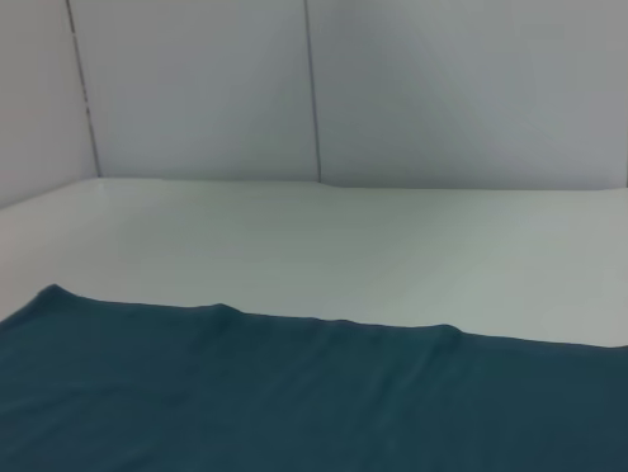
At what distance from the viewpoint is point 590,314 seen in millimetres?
572

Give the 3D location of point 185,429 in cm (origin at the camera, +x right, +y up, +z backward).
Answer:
(-7.7, -11.7, -46.9)

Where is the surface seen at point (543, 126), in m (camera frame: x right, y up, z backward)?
(0.267, 0.128, -0.892)

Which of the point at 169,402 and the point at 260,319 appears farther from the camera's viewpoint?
the point at 260,319

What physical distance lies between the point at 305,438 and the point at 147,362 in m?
0.169

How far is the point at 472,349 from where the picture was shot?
1.753 ft

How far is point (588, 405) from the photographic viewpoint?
45.2 centimetres

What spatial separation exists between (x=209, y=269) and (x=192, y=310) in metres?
0.102

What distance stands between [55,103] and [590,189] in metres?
0.744

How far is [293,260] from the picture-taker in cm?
75.7

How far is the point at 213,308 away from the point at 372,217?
284mm

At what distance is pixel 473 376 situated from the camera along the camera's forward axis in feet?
1.634

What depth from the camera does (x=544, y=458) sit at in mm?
405

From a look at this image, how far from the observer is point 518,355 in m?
0.519

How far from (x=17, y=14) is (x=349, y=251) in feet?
1.974

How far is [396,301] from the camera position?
2.073 feet

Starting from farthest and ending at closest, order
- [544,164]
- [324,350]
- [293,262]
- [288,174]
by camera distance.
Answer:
[288,174], [544,164], [293,262], [324,350]

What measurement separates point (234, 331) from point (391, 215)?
0.331 m

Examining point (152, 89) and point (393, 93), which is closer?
point (393, 93)

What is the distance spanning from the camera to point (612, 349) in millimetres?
514

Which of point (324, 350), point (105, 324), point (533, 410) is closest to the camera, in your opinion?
point (533, 410)

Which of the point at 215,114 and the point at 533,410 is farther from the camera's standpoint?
the point at 215,114

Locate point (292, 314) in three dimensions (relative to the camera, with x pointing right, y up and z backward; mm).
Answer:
(-18, -64, -626)
